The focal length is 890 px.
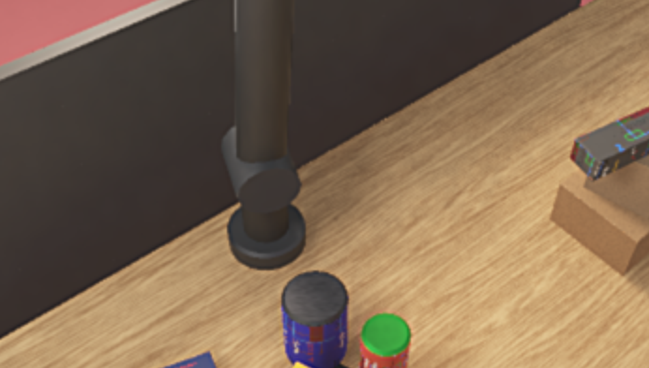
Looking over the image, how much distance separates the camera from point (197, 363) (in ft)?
3.376

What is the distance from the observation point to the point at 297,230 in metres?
1.146

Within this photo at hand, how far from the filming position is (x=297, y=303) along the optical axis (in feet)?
3.219

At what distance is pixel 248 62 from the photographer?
3.023 ft

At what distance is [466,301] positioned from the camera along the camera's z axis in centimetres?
111.1

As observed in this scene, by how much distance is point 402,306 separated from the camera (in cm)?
110.8

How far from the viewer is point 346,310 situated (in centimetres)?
98.4

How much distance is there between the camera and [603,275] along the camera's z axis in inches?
44.69
